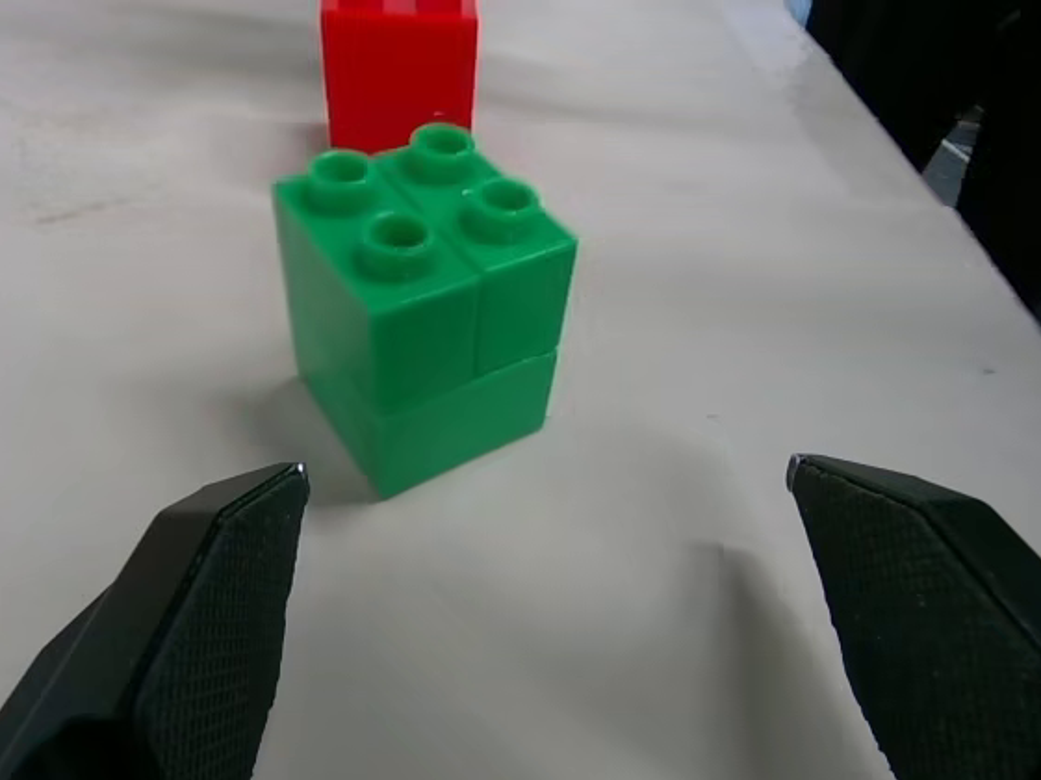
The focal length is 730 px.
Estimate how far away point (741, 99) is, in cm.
21.9
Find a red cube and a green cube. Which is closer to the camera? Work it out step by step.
Red cube: pixel (401, 56), depth: about 14.9 cm
Green cube: pixel (492, 218), depth: about 9.5 cm
Compare the depths: 9.5 < 14.9
Closer to the camera: green cube
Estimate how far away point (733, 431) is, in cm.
12.6
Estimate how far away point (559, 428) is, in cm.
12.4
